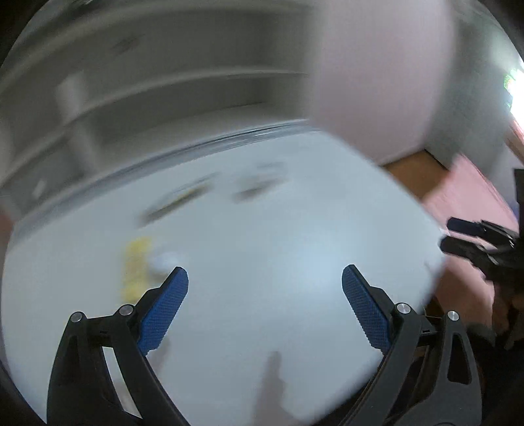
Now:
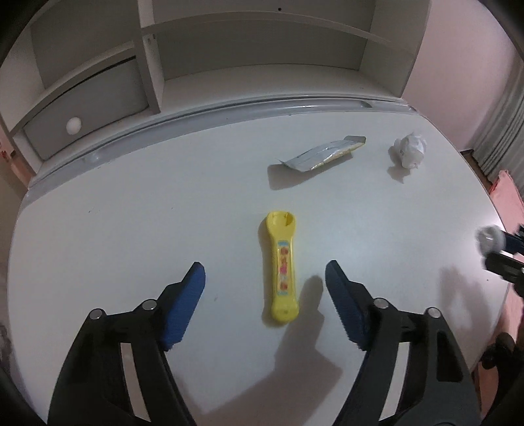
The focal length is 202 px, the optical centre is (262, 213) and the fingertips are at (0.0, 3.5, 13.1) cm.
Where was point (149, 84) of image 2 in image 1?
[81, 156]
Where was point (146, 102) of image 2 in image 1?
[82, 170]
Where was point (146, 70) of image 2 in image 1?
[78, 146]
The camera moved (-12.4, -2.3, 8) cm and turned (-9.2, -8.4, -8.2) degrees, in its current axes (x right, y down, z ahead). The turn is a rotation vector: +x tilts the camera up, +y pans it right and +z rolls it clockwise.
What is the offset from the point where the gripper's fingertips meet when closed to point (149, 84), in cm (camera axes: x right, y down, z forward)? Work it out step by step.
In image 1: (81, 156)
Lens distortion: large, but it has little effect on this depth
Corrected for the turn = (81, 156) rotated by (9.2, 8.4, 8.2) degrees = (130, 105)
Shift in y = 105 − 84 = 21 px
Pixels from centre = 105 − 213 = -108 px
Depth = (focal length × move down − pixels from centre × move ahead) / shift = (202 × (-2.3) − (-108) × 8) / 21 = (-464.6 − (-864)) / 21 = 399.4 / 21 = 19.0 cm
Right of the camera ≈ -14.7 cm
Down from the camera ≈ -16.7 cm
From the fingertips = (right, down, depth) − fingertips = (-14.7, -16.7, 19.0) − (0.0, 3.5, 13.1) = (-14.7, -20.2, 5.9) cm
Is that point where the fingertips would close? no
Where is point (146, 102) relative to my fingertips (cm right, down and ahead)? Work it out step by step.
In image 1: (82, 170)
Lens distortion: too large to triangulate
Depth ≈ 21.2 cm
Right of the camera ≈ -16.0 cm
Down from the camera ≈ -15.1 cm
From the fingertips = (right, down, depth) − fingertips = (-16.0, -15.1, 21.2) − (0.0, 3.5, 13.1) = (-16.0, -18.6, 8.1) cm
Is that point where the fingertips would close? no
